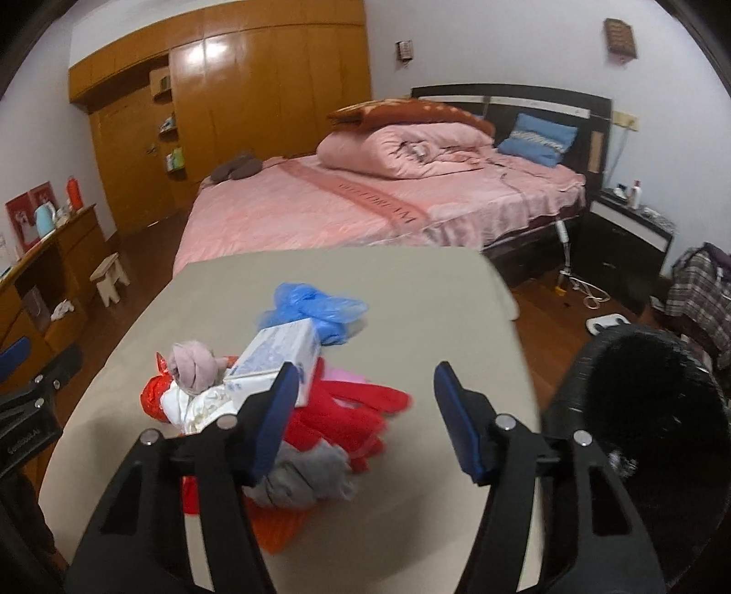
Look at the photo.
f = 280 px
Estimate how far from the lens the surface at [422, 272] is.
Somewhere near 0.400 m.
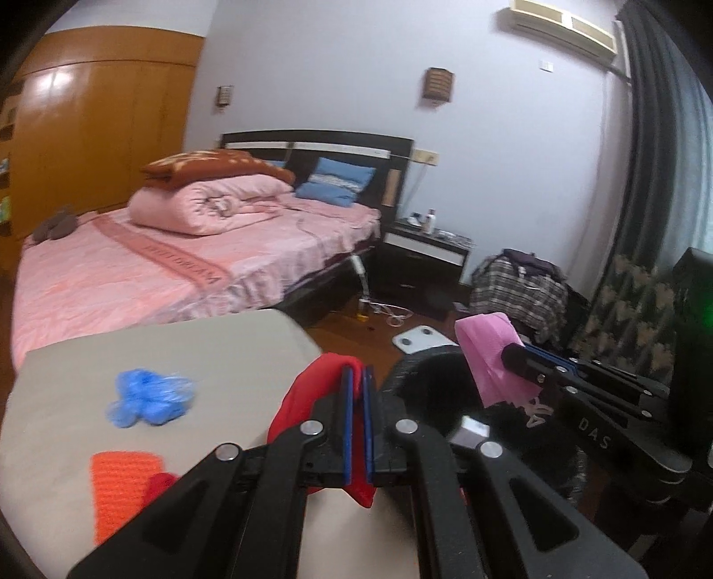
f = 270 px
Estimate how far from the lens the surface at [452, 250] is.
Somewhere near 1.408 m.
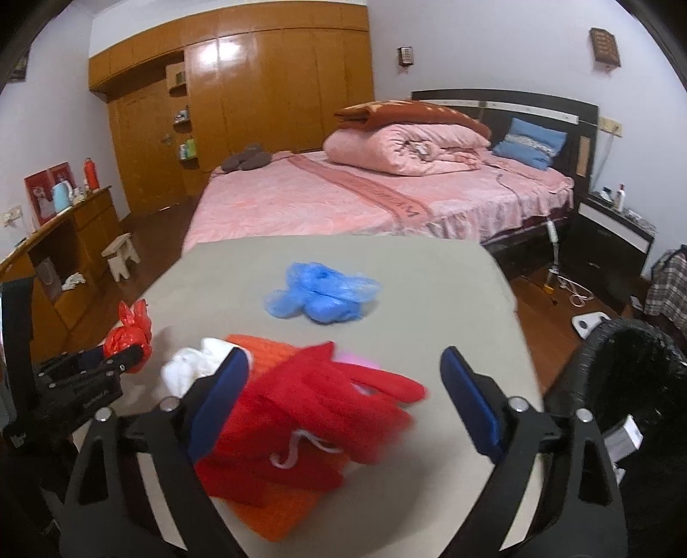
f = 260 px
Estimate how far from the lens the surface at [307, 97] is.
Somewhere near 2.571 m.
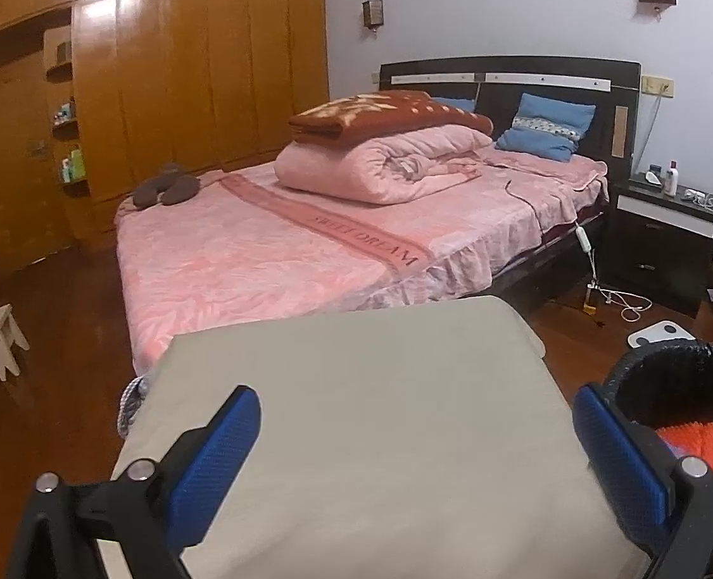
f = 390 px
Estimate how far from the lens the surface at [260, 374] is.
Somewhere near 0.531 m.
